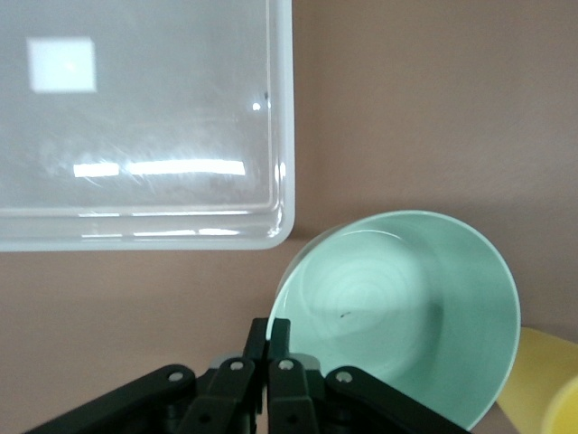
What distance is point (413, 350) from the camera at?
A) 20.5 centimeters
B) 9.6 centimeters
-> A
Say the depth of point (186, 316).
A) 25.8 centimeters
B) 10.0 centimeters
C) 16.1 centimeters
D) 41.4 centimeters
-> A
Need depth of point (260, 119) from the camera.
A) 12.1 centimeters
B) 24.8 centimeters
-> B
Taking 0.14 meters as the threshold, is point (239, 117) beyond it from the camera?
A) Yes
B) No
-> A
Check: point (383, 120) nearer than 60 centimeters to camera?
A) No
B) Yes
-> B
